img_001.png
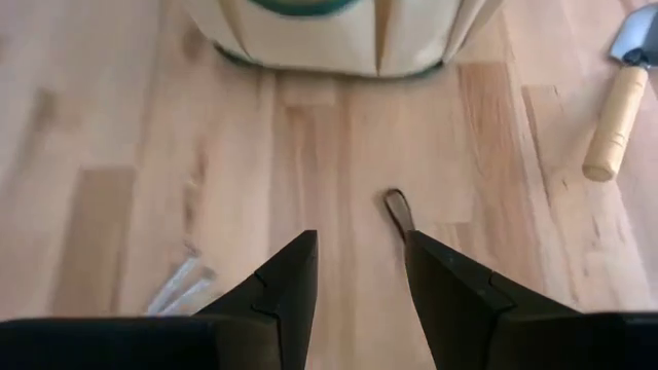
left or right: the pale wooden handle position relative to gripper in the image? Right.
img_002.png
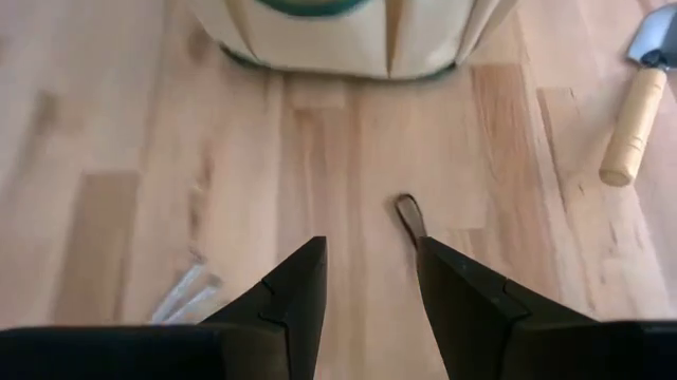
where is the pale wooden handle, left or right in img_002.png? Right.
